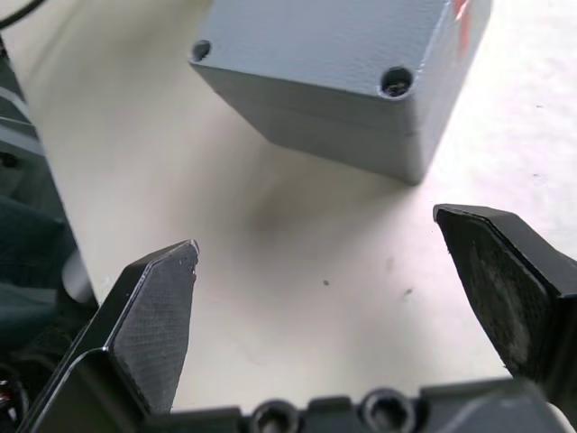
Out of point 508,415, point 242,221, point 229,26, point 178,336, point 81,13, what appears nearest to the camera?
point 508,415

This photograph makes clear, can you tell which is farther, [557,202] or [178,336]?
[557,202]

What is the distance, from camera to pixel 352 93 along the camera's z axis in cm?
9.2

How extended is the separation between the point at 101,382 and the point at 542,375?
0.080 metres

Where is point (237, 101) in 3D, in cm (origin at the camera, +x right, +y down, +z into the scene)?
(-2.0, -4.4, 13.7)

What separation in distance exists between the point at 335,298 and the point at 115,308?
0.092 m

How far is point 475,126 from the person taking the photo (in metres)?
0.138

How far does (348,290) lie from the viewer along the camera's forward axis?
14.1cm

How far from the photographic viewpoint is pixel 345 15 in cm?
9.8

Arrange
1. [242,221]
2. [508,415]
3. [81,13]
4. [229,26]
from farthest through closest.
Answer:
[81,13], [242,221], [229,26], [508,415]

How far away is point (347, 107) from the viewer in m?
0.102

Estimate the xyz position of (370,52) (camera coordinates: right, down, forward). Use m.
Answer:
(0.021, -0.042, 0.092)

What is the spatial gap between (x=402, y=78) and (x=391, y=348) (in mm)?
93

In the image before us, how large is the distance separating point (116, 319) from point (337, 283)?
0.094m

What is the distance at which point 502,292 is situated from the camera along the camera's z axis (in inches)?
2.89

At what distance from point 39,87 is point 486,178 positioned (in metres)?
0.332

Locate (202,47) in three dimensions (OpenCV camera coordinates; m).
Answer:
(-0.029, -0.057, 0.119)

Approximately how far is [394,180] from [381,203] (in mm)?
11

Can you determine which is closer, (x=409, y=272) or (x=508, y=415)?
(x=508, y=415)

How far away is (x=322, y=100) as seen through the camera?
10.5 cm

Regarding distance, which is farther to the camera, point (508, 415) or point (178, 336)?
point (178, 336)

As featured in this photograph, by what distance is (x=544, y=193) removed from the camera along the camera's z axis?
0.123m

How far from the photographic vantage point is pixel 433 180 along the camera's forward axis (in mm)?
139
